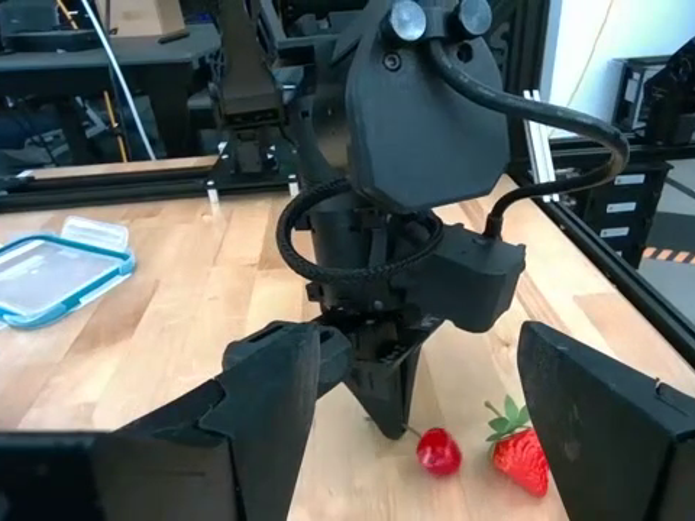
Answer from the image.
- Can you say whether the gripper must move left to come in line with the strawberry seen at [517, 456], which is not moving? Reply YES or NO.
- NO
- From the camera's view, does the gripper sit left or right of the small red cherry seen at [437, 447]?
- left
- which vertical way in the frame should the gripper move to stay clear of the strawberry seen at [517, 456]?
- up
